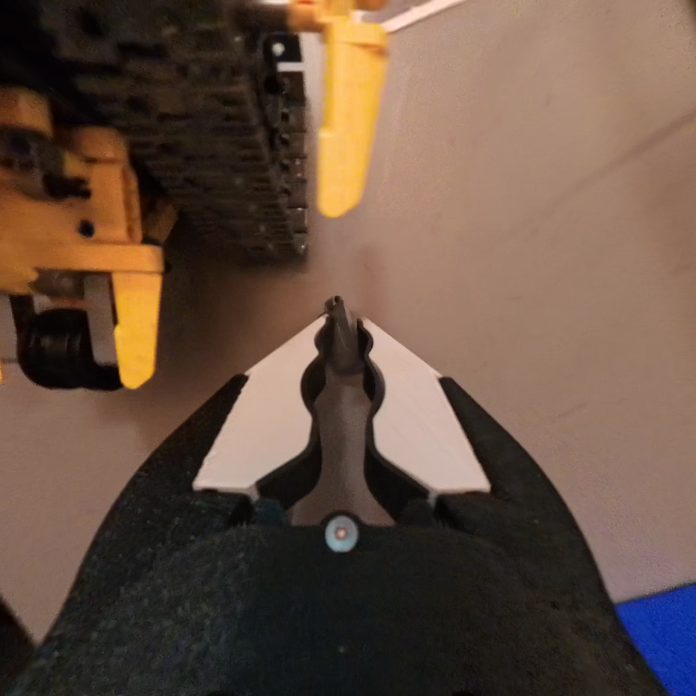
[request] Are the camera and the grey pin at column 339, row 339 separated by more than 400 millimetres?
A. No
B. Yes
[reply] A
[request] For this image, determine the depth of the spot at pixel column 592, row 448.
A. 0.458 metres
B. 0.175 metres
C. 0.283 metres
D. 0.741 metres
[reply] B
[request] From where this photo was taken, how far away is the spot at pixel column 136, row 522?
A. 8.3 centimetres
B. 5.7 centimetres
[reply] B
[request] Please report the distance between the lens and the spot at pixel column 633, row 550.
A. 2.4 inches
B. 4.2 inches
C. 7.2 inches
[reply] C
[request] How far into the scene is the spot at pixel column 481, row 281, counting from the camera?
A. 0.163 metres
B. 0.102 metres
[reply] A
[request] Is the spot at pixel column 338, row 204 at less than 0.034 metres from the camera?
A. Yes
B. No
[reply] B
